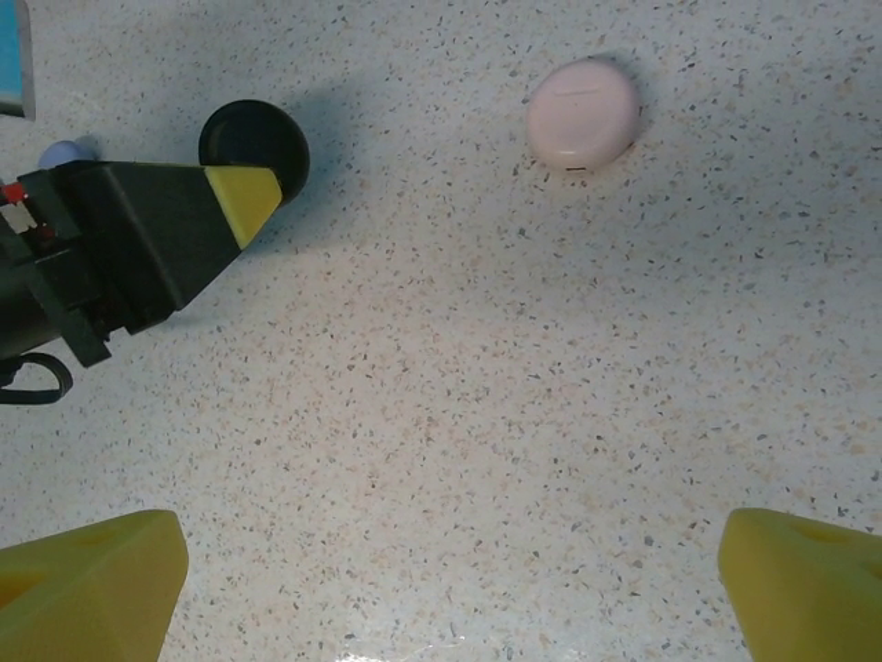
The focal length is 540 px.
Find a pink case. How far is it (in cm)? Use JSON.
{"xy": [583, 113], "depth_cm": 23.1}
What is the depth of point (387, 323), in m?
0.28
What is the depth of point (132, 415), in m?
0.34
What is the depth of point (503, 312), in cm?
25.3
